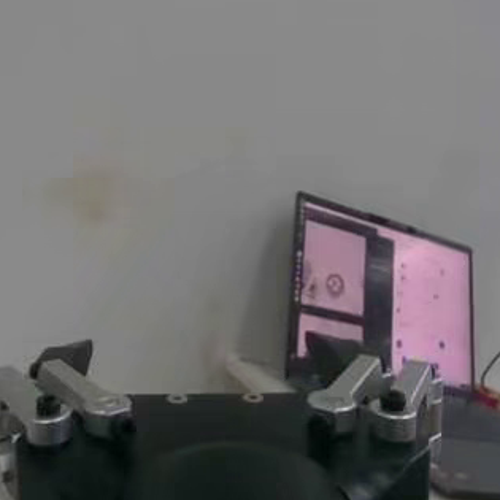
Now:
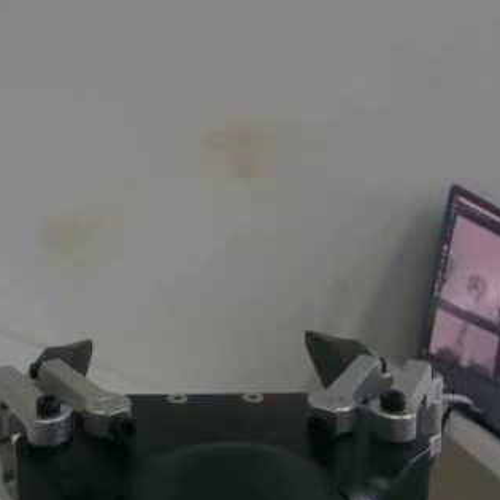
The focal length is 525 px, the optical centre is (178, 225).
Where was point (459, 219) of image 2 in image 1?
[308, 224]
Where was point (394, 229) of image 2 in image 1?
[254, 242]
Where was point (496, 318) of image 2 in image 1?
[357, 310]
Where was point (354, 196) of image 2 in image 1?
[209, 218]
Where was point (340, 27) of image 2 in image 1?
[165, 61]
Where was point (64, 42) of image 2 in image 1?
out of view
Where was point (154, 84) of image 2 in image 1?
out of view
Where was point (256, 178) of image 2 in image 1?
[108, 219]
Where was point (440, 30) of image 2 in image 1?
[262, 50]
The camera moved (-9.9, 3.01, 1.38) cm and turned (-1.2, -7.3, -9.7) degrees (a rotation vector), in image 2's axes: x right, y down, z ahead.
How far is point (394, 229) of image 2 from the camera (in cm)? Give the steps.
Match in image 1: (254, 242)
Lens distortion: small
With the camera's turn undone = (254, 242) rotated by (1.2, 7.3, 9.7) degrees = (320, 250)
Disparity in x = 320 - 394 = -74 px
Pixels from centre = 320 - 178 = 142 px
Depth = (focal length × move right - pixels from centre × move ahead) / disparity = (525 × (-9.9) - 142 × 1.38) / (-74) = (-5197.5 - 195.96) / (-74) = -5393.46 / (-74) = 72.9 cm
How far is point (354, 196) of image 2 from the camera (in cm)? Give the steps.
Match in image 1: (209, 218)
Lens distortion: small
With the camera's turn undone = (209, 218) rotated by (1.2, 7.3, 9.7) degrees = (278, 218)
Disparity in x = 278 - 354 = -76 px
Pixels from centre = 278 - 178 = 100 px
Depth = (focal length × move right - pixels from centre × move ahead) / disparity = (525 × (-9.9) - 100 × 1.38) / (-76) = (-5197.5 - 138) / (-76) = -5335.5 / (-76) = 70.2 cm
